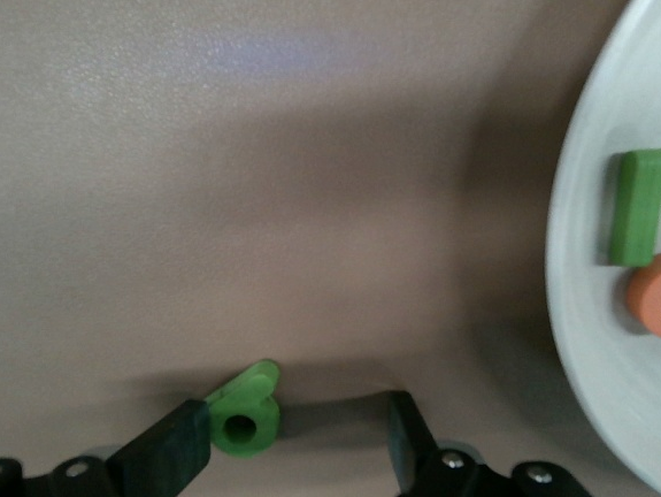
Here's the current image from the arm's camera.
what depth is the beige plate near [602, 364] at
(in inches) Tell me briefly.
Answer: 5.0 inches, roughly.
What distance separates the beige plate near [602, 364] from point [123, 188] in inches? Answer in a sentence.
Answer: That's roughly 5.8 inches.
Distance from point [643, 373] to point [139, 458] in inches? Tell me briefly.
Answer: ~5.8 inches
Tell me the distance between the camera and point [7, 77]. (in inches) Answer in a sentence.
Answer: The camera is 4.8 inches from point [7, 77].
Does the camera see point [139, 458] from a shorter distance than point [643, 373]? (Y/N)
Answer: Y
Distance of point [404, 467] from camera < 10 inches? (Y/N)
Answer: Y
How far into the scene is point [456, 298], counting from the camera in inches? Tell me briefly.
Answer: Roughly 5.4 inches.
